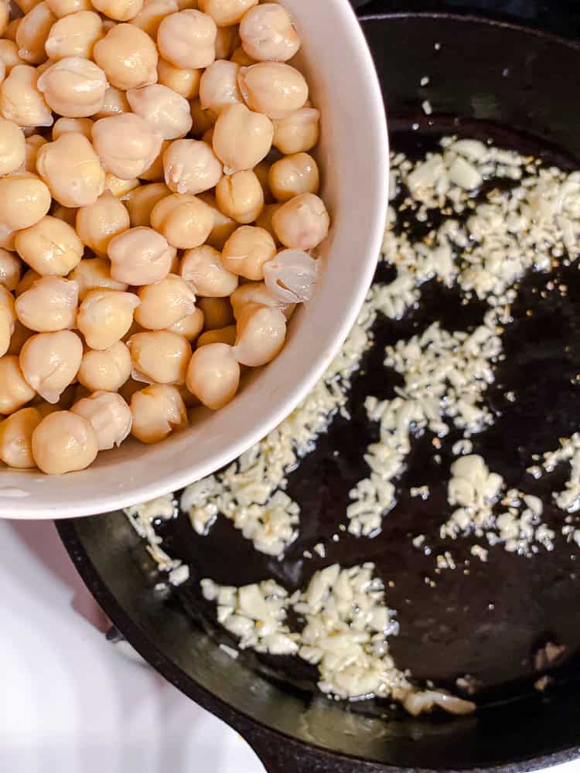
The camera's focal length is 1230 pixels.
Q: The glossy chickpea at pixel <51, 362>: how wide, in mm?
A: 10mm.
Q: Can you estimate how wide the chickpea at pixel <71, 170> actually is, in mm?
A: 10mm.
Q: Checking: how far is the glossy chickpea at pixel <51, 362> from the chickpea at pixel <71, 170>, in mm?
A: 33mm.
